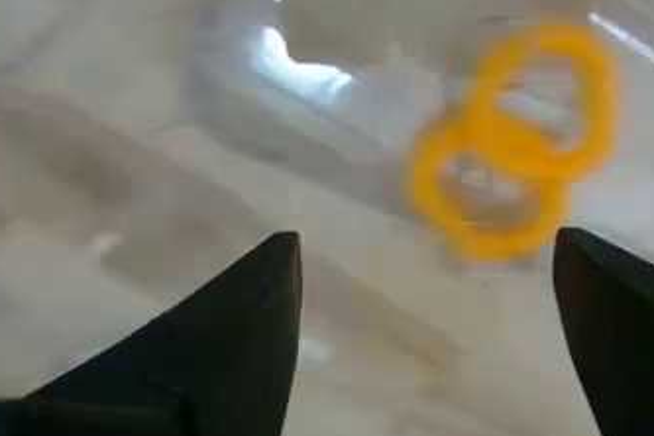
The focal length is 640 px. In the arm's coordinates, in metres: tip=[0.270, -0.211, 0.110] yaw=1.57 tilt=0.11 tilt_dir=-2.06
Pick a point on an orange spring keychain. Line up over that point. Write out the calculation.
Orange spring keychain: at (486, 132)
Spot straight below the gripper: (445, 106)
Gap right in the picture ≈ 0.015 m
Gap up in the picture ≈ -0.009 m
Picture right, in the arm's axes = (cos(yaw), sin(yaw)) = (cos(1.57), sin(1.57)) = (0.001, 1.000)
Picture up, in the arm's axes = (-sin(yaw), cos(yaw)) = (-1.000, 0.001)
Move = gap right * picture right + gap up * picture up = 0.015 * (0.001, 1.000) + (-0.009) * (-1.000, 0.001) = (0.009, 0.015) m
Target = tip + move = (0.270, -0.211) + (0.009, 0.015) = (0.279, -0.196) m
Distance to move = sqrt(0.009^2 + 0.015^2) = 0.017 m
Lined up before the move (within 0.02 m)? 0.017 < 0.02, so yes
